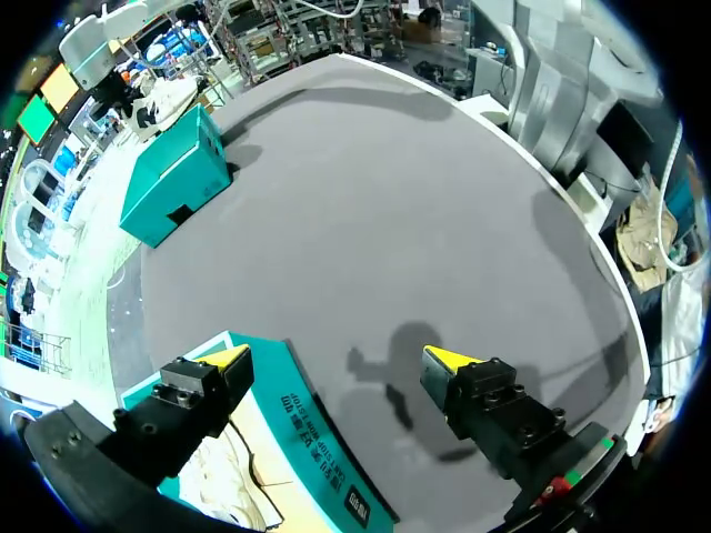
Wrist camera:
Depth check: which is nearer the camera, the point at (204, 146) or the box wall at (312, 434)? The box wall at (312, 434), by the look of it.
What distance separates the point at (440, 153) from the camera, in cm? 41.9 centimeters from the camera.
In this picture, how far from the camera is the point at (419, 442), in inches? Close to 9.8 inches.
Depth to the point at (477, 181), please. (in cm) 38.0 centimeters.
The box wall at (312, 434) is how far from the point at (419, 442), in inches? Just about 5.9 inches.
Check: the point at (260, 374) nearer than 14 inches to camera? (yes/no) Yes.
